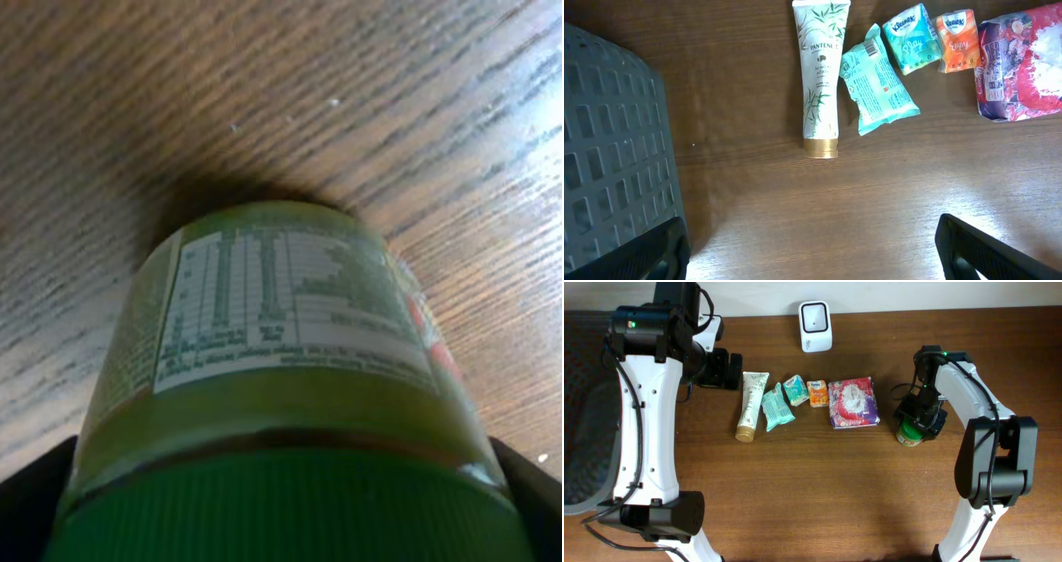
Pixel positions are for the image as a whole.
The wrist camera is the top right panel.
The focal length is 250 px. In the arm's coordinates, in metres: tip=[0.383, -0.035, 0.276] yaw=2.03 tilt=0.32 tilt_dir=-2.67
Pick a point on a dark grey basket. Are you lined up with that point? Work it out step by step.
Dark grey basket: pixel (610, 156)
Where the gripper would land: (813, 142)
Error right in the picture ≈ -0.186 m
Error up in the picture ≈ 0.000 m
Picture right, in the arm's axes = (cos(yaw), sin(yaw)) = (cos(2.03), sin(2.03)) = (-0.443, 0.896)
Picture up, in the arm's axes = (-sin(yaw), cos(yaw)) = (-0.896, -0.443)
Move = error right × picture right + error up × picture up = -0.186 × (-0.443, 0.896) + 0.000 × (-0.896, -0.443) = (0.082, -0.167) m
Goal = tip + move = (0.383, -0.035) + (0.082, -0.167) = (0.465, -0.202) m
Length of the move = √(0.082² + (-0.167)²) = 0.186 m
Lined up (within 0.02 m)? 0.186 ≥ 0.02, so no
